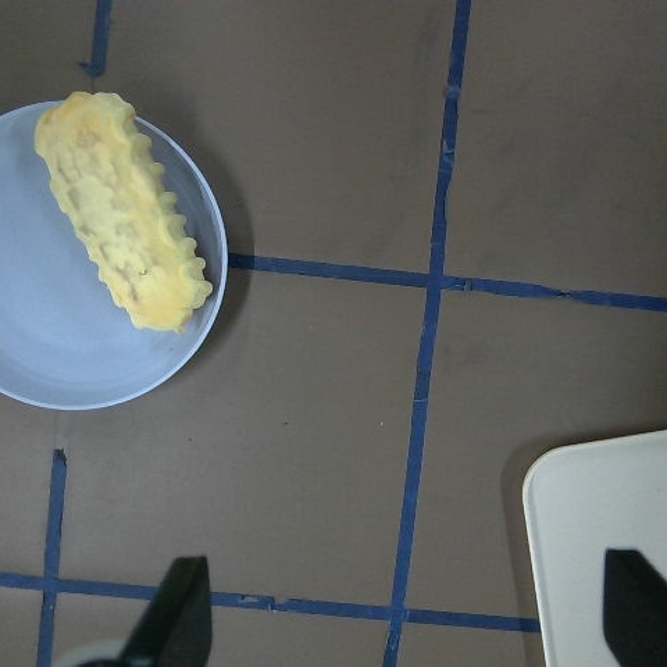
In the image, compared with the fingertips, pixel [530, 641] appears lower.
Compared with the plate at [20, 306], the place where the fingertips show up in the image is lower.
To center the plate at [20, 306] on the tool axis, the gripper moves 0.24 metres to the left and 0.05 metres up.
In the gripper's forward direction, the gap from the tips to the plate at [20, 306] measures 0.28 metres.
